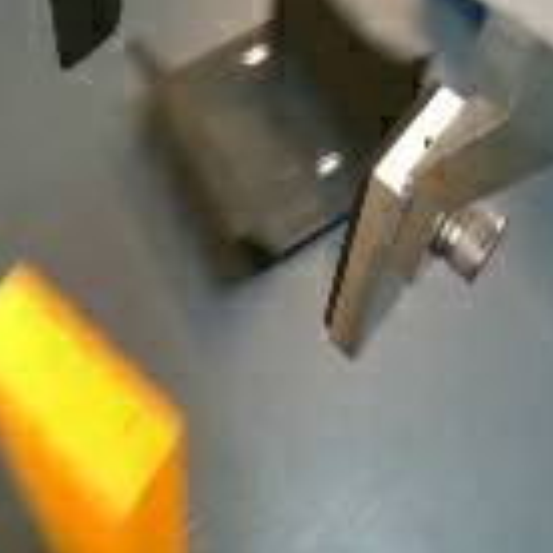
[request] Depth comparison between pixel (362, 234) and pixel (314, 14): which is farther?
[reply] pixel (314, 14)
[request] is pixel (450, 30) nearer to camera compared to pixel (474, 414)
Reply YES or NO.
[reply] NO
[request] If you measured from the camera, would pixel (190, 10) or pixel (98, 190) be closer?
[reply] pixel (98, 190)
